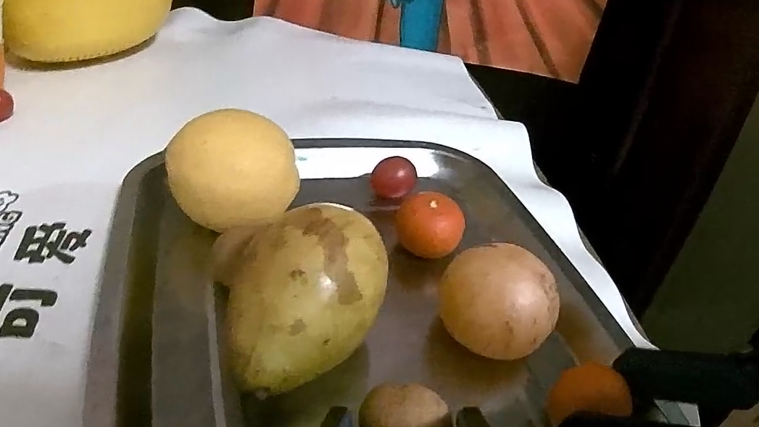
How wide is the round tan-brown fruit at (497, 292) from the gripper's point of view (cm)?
4.6
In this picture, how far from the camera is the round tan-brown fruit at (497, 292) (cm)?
19.6
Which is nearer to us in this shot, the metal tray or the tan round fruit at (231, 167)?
metal tray
